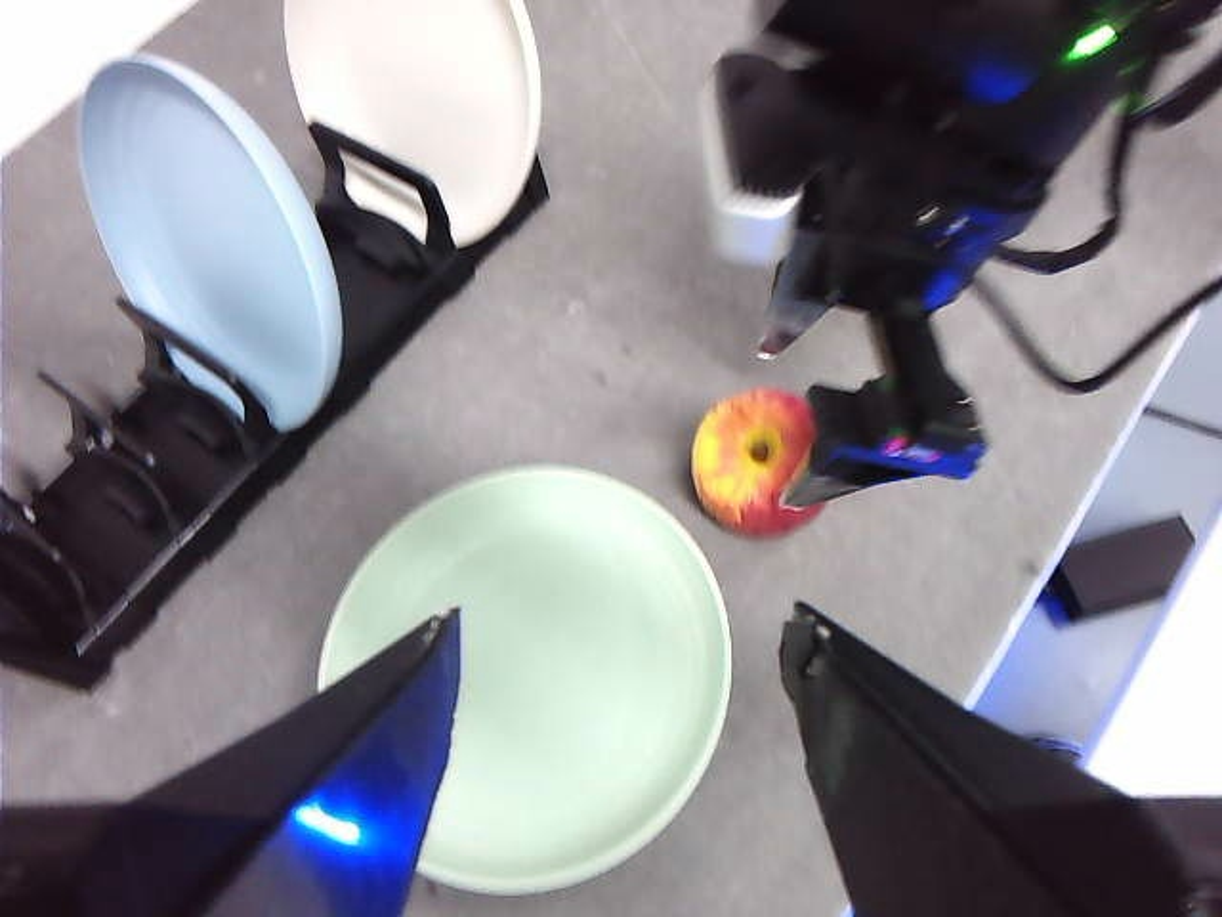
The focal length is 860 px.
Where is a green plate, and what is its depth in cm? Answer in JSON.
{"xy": [596, 631], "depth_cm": 44.6}
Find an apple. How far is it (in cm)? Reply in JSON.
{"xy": [753, 444], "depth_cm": 41.6}
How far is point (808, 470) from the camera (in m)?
0.35
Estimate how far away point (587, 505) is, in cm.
46.6
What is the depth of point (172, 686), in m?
0.47
